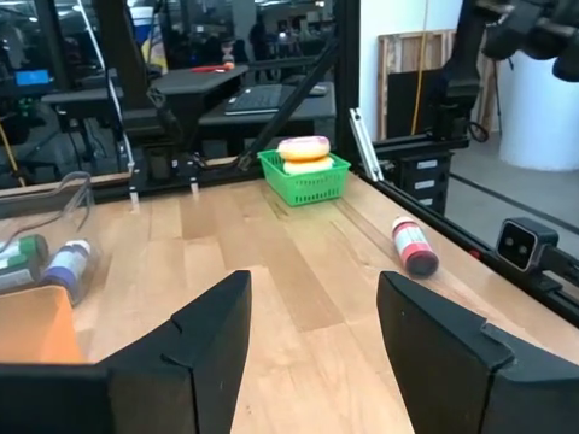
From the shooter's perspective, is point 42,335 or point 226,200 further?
point 226,200

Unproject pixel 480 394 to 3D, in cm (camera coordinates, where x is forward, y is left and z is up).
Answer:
(6.1, -3.0, -2.8)

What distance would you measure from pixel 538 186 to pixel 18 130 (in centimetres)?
401.7

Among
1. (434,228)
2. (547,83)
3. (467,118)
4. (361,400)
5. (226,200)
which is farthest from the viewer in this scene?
(547,83)

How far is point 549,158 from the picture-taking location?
2.919 metres

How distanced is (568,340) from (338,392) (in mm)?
206

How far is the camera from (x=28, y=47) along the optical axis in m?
3.020

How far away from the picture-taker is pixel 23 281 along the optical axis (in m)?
0.408

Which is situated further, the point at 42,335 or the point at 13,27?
the point at 13,27

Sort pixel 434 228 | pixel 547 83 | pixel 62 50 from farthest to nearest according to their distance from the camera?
pixel 547 83 > pixel 62 50 > pixel 434 228

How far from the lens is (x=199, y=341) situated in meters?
0.065

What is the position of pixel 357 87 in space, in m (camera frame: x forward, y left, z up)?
(0.746, -0.129, 0.246)

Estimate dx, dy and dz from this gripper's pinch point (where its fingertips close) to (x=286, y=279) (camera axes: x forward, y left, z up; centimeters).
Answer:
(33.2, 1.0, -5.0)

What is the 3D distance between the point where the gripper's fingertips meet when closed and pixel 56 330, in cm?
29.5

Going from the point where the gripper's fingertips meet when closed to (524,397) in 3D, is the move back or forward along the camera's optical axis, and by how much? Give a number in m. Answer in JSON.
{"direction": "back", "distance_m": 0.057}

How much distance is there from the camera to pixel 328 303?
1.306ft

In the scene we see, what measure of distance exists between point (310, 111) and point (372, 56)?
257.6 cm

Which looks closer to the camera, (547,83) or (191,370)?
(191,370)

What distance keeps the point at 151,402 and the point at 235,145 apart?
1001mm

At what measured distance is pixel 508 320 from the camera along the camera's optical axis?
36.2cm

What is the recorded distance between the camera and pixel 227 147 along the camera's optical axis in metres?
1.027

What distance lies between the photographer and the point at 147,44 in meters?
1.282

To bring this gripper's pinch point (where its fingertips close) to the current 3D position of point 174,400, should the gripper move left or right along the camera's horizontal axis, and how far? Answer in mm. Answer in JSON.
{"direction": "left", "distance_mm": 22}

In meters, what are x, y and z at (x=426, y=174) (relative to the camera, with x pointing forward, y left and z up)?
(0.851, -0.294, 0.092)

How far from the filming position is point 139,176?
2.357ft

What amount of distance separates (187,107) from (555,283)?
2.878 feet

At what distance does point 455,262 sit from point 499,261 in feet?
0.149
